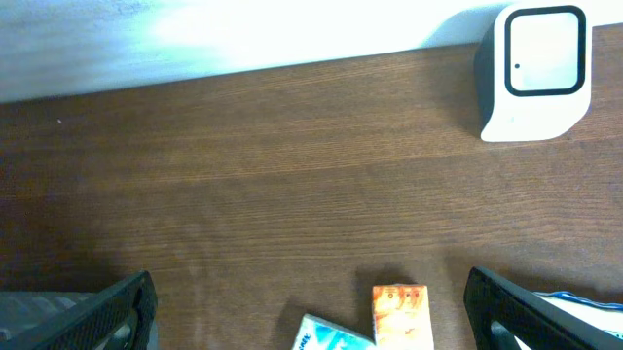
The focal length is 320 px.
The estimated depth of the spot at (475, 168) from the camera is 363 millimeters.
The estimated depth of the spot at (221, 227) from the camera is 378 millimeters.
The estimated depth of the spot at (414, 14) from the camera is 356 millimeters.
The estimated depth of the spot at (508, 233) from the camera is 339 millimeters.
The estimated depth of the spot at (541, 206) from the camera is 343 millimeters.
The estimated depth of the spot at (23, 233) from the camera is 404 millimeters.
